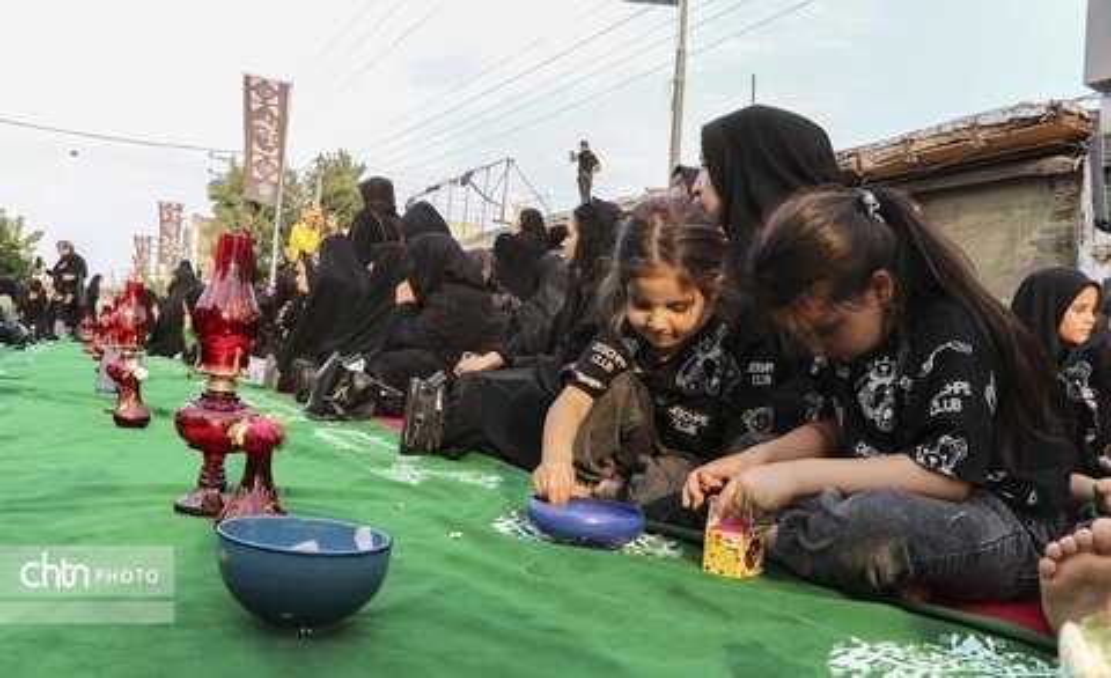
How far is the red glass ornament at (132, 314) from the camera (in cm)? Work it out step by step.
Endpoints: (130, 279), (130, 349)
Real size ≈ 26.7 cm
Size in pixels = 349 − 279 = 70 px
Focal length ≈ 970 px
Distance from the camera = focal length × real size / size in pixels = 970 × 26.7 / 70 = 370.0 cm
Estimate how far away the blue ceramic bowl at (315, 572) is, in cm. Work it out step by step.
Endpoints: (217, 558), (387, 574)
Real size ≈ 23.2 cm
Size in pixels = √((387 − 217)² + (574 − 558)²) = 171 px
Distance from the camera = focal length × real size / size in pixels = 970 × 23.2 / 171 = 131.6 cm
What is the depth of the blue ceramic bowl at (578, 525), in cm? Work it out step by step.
Endpoints: (527, 519), (644, 520)
Real size ≈ 26.7 cm
Size in pixels = √((644 − 527)² + (520 − 519)²) = 117 px
Distance from the camera = focal length × real size / size in pixels = 970 × 26.7 / 117 = 221.4 cm
